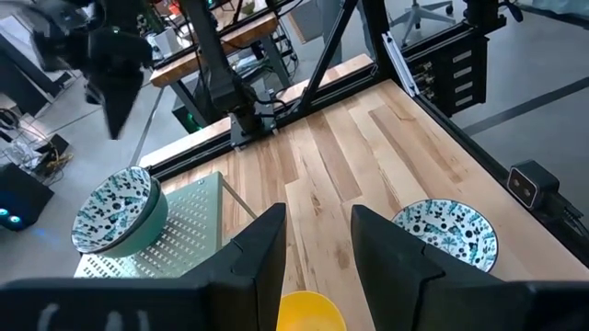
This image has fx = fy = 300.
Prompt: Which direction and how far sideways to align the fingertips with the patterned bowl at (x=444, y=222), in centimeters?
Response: right 19.2cm

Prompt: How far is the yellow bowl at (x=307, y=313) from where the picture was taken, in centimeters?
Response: approximately 40.3cm

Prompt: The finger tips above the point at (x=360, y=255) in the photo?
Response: yes

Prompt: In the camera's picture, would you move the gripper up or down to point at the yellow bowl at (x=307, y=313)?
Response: down

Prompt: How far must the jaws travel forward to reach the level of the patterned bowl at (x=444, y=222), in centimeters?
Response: approximately 26.1cm

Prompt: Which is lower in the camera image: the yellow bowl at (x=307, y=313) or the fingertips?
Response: the yellow bowl at (x=307, y=313)

